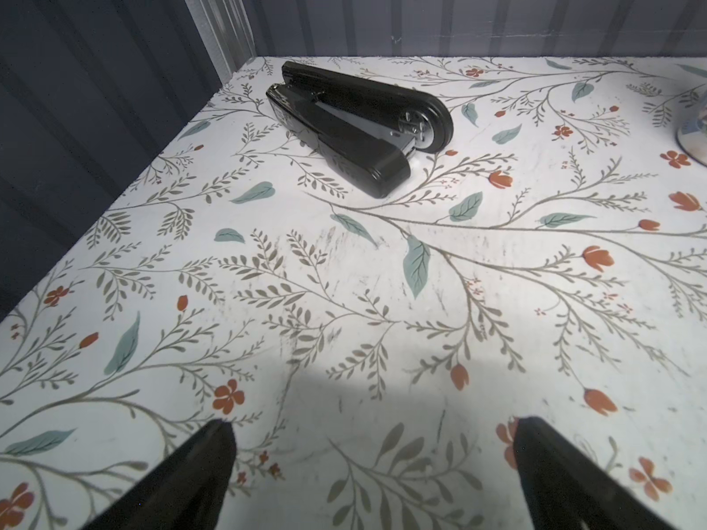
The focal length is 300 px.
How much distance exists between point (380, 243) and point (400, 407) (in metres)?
0.089

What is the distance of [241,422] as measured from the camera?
0.137 metres

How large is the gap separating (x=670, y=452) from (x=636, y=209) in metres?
0.128

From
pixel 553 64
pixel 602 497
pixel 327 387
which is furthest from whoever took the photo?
pixel 553 64

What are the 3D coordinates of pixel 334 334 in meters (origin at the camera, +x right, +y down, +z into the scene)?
(-0.009, 0.033, 0.154)

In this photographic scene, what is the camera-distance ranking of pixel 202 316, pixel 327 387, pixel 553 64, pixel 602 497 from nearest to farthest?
pixel 602 497
pixel 327 387
pixel 202 316
pixel 553 64

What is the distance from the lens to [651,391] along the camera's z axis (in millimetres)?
118

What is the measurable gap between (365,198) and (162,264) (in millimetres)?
137

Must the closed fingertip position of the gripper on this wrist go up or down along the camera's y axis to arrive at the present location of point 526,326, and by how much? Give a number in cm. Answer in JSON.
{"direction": "up", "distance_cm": 2.2}

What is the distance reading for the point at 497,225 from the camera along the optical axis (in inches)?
6.99

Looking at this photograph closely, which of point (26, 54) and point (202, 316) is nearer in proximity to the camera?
point (202, 316)

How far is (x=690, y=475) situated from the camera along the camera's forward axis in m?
0.102

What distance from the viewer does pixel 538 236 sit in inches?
6.64

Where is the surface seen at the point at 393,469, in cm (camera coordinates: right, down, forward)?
(1.6, 7.6, 11.8)

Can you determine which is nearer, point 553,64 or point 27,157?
point 27,157

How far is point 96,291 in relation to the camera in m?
0.192

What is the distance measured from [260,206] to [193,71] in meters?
0.261

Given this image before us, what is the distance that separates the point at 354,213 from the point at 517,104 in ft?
0.573

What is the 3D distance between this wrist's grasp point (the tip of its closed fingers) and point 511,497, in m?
0.062

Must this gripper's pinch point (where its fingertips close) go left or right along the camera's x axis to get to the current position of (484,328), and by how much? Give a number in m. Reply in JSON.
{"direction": "right", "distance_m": 0.059}

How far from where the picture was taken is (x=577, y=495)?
6.5 centimetres

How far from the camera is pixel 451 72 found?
0.942 feet

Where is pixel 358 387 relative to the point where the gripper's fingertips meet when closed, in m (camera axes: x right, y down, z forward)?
(-0.003, 0.003, 0.042)

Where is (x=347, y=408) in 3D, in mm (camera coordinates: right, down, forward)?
(-2, 60, 134)

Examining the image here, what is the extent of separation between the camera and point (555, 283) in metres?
0.151

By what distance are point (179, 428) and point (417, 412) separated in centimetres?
10.8

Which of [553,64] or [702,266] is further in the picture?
[553,64]
